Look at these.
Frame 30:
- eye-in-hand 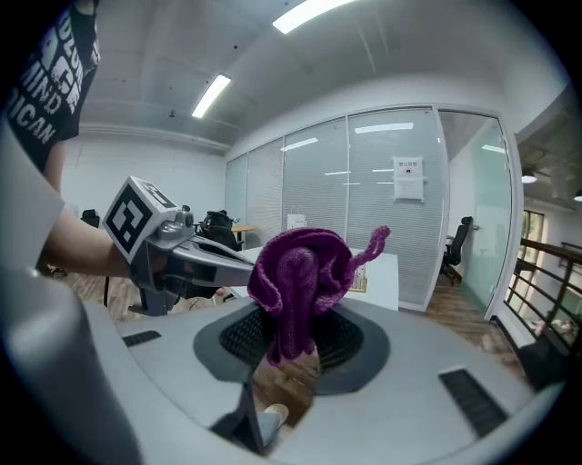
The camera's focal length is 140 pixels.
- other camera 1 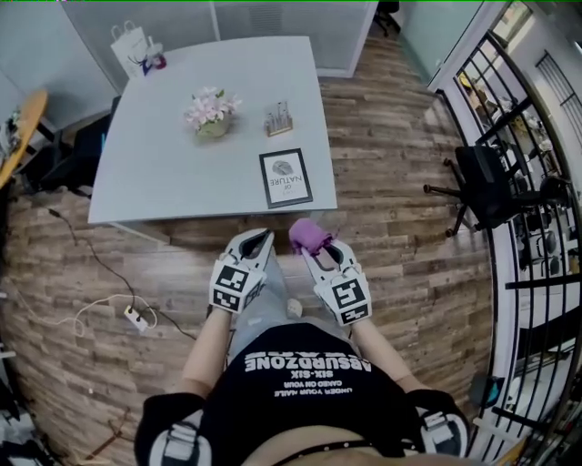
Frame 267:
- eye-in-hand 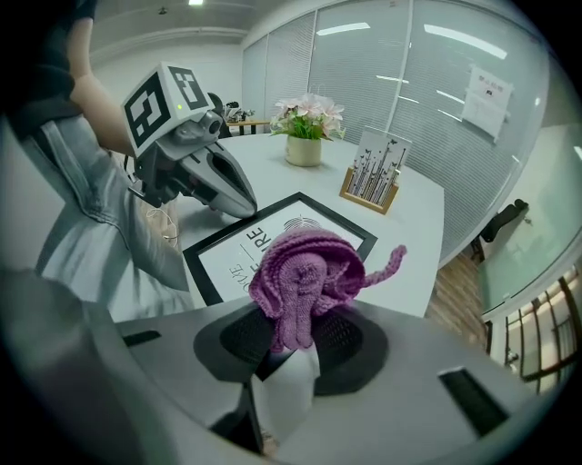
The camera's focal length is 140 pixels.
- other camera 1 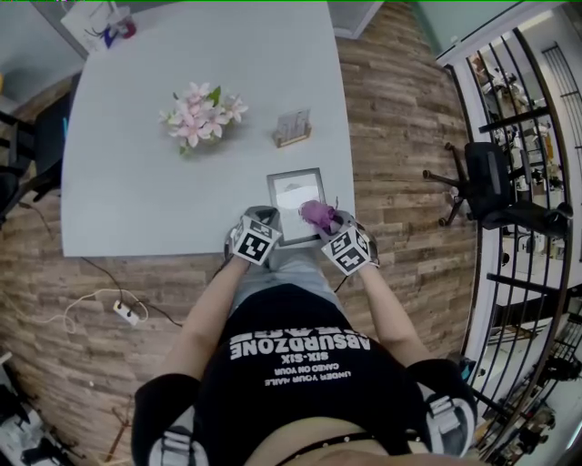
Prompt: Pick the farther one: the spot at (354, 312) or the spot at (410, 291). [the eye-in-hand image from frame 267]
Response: the spot at (410, 291)

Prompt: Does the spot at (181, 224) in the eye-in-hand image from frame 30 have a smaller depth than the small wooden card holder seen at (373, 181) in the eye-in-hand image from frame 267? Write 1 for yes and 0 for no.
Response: 1

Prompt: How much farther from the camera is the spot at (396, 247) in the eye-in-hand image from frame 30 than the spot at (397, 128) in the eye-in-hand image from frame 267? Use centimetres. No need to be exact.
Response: 51 centimetres

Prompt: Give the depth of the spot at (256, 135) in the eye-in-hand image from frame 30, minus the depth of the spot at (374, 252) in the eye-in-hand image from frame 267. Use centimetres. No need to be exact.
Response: 249 centimetres

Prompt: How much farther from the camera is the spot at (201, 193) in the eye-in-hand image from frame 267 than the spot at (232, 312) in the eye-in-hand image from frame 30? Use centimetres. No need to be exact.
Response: 7 centimetres

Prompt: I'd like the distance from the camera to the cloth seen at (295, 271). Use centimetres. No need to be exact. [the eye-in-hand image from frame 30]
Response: 8 centimetres

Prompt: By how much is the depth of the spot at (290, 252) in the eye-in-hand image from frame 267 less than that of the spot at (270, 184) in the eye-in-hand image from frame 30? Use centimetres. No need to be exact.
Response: 241 centimetres

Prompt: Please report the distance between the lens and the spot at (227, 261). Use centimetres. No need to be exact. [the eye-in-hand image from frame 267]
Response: 14 centimetres

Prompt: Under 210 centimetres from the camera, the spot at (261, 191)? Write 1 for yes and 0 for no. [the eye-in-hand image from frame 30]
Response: 0

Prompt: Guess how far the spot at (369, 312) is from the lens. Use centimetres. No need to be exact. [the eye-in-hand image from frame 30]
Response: 6 centimetres

